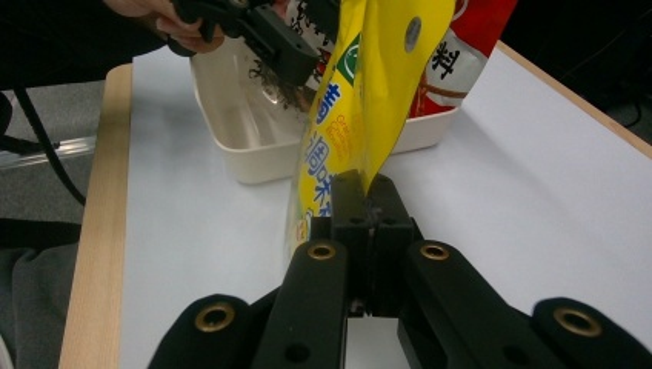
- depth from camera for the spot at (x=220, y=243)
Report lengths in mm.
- 262 millimetres
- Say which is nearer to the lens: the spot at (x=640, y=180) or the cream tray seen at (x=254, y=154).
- the cream tray seen at (x=254, y=154)
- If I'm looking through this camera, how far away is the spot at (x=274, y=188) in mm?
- 300 millimetres
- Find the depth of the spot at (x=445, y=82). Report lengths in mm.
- 284 millimetres
